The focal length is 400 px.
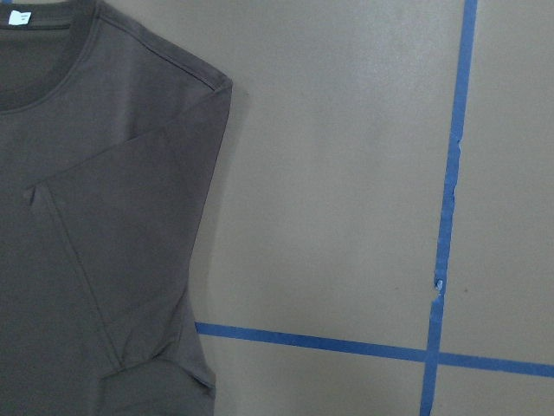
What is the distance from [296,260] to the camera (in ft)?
1.11

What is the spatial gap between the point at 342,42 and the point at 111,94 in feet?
0.68

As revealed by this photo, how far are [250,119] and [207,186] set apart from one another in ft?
0.23

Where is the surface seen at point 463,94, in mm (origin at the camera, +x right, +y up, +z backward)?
(152, 93, -329)

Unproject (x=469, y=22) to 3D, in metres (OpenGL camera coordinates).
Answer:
(0.158, 0.152, -0.329)

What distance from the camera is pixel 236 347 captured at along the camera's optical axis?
34.1 centimetres

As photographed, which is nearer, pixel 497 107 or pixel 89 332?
pixel 497 107

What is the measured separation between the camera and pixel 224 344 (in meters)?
0.34

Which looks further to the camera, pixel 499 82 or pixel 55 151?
pixel 55 151

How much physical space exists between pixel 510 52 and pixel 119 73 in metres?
0.33

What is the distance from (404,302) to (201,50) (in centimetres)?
27.5

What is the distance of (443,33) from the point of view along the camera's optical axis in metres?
0.33

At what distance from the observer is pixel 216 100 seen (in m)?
0.34

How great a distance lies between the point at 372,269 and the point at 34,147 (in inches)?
12.44

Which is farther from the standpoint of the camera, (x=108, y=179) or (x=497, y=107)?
(x=108, y=179)

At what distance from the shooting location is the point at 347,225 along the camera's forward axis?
335 mm

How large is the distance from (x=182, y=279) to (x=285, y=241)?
9.5 cm

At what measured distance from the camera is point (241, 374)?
0.34 meters

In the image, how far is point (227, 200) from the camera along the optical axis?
1.129 ft

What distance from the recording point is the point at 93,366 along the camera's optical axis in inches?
13.70

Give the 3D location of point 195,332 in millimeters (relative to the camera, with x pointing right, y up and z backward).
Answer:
(-71, -108, -343)
